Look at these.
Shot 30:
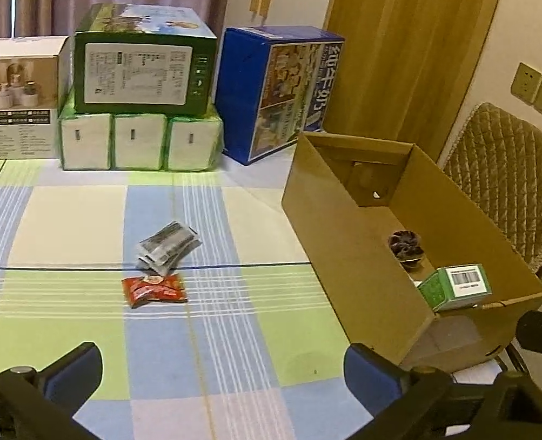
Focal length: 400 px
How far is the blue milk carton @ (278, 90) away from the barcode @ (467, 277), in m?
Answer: 0.465
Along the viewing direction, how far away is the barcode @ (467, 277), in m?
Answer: 0.319
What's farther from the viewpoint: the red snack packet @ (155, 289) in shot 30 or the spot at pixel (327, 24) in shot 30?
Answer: spot at pixel (327, 24) in shot 30
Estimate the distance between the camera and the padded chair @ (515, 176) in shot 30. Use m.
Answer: 0.851
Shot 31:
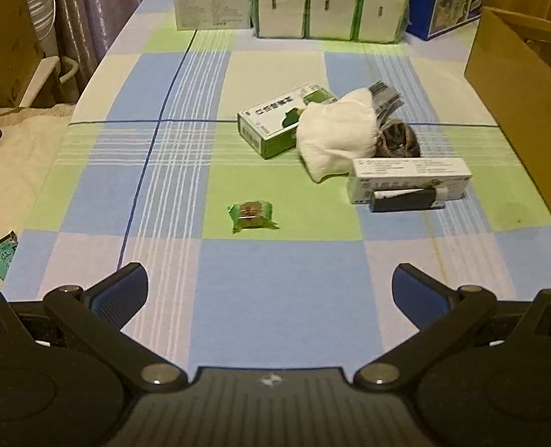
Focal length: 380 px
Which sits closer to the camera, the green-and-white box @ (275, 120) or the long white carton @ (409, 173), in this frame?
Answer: long white carton
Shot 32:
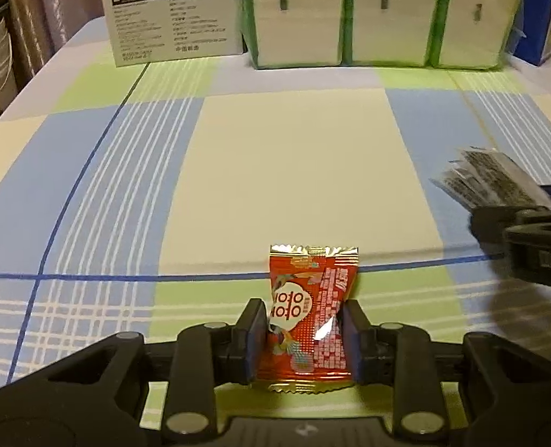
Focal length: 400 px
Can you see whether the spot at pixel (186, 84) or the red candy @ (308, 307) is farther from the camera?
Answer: spot at pixel (186, 84)
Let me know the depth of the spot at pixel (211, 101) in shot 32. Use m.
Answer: 0.303
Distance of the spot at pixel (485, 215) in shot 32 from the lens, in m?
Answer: 0.181
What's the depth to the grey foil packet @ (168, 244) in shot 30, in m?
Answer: 0.471
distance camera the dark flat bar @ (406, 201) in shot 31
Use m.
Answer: 0.354
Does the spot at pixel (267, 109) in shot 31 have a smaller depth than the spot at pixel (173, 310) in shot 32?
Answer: no
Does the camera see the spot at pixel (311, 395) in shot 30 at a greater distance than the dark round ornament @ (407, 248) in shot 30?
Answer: no
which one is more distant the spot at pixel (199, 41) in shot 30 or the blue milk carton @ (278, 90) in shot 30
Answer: blue milk carton @ (278, 90) in shot 30
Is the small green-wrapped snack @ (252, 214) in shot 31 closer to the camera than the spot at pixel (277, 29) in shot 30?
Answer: yes
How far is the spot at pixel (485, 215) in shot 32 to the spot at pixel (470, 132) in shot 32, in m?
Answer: 0.112
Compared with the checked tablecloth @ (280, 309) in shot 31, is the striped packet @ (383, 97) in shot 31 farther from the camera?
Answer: yes
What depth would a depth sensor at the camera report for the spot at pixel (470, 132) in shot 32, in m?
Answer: 0.266
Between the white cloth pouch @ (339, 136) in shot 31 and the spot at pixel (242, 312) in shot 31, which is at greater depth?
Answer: white cloth pouch @ (339, 136) in shot 31
